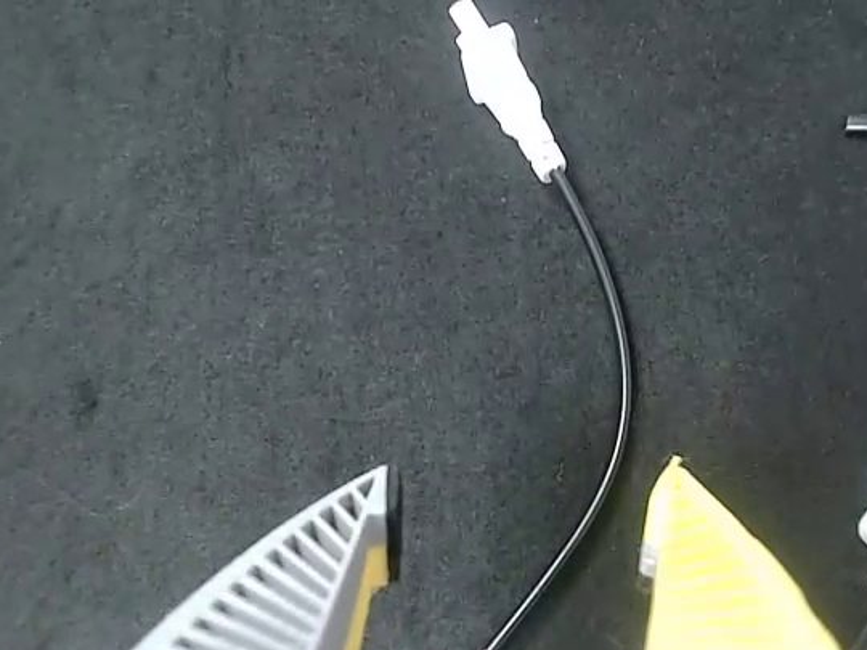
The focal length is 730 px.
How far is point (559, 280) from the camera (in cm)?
18.3
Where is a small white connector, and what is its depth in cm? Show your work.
Pixel: (498, 79)
Edge pixels: (475, 103), (530, 80)
Size in the image = √((530 - 475)² + (103 - 80)²) = 60 px
Actual size ≈ 1.6 cm
Depth = focal length · actual size / size in the image = 730 · 1.6 / 60 = 19.5 cm
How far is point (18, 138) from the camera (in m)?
0.22
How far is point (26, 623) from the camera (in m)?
0.18
